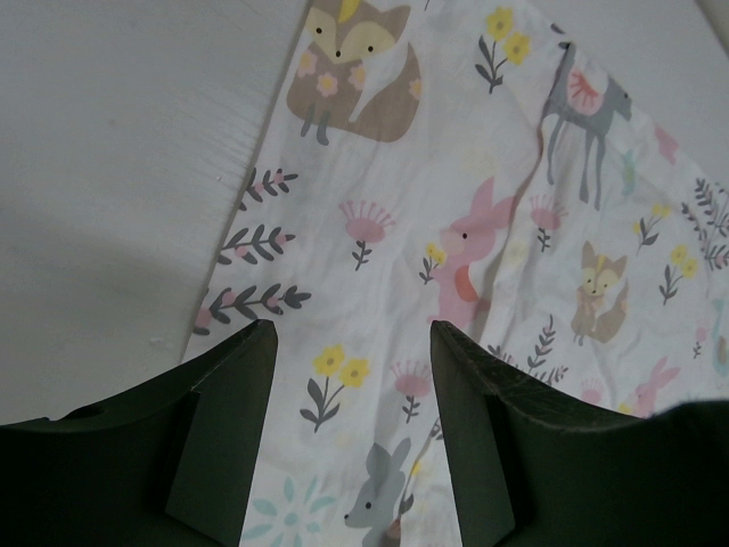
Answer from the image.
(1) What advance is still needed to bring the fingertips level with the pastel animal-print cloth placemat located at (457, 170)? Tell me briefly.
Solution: Around 3.4 inches to go.
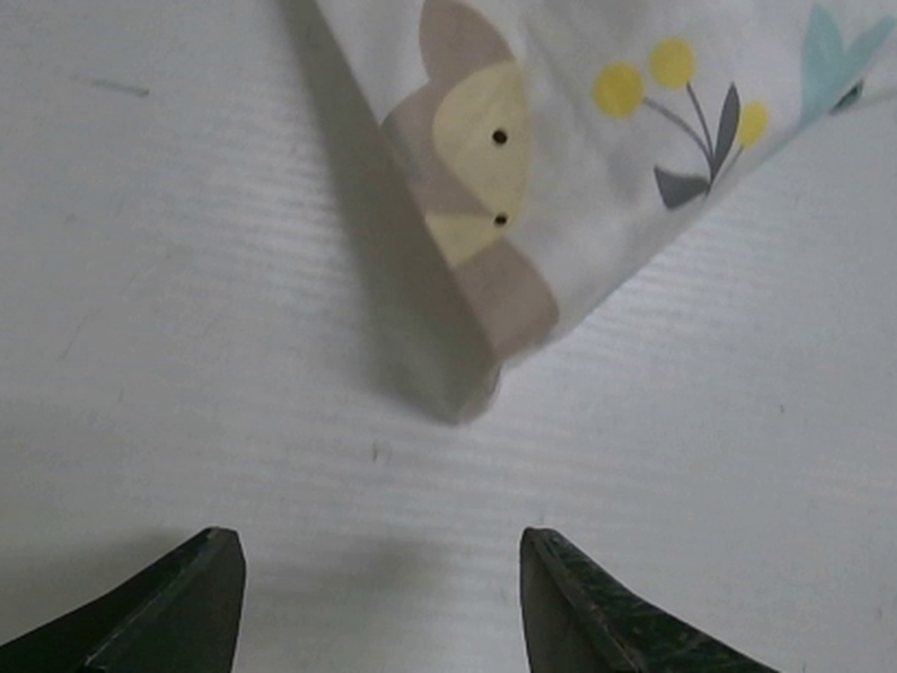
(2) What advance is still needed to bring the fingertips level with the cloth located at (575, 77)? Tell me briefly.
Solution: Around 2.0 inches to go.
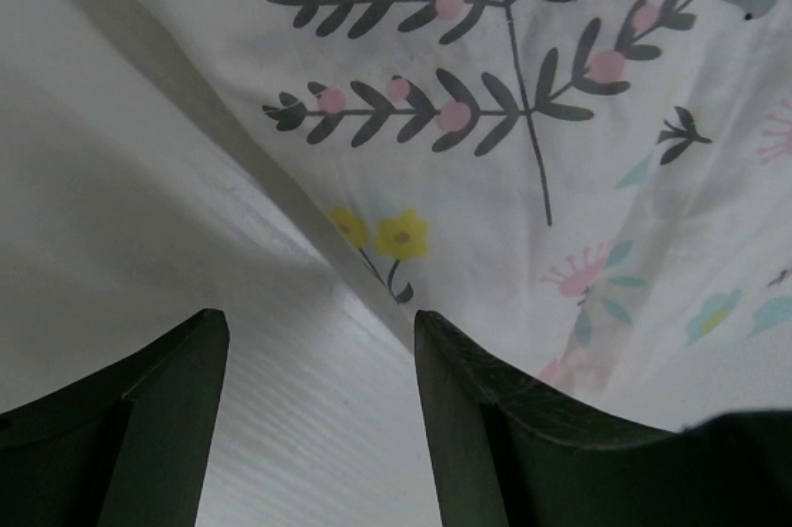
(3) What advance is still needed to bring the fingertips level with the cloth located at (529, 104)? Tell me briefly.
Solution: Around 0.9 inches to go.
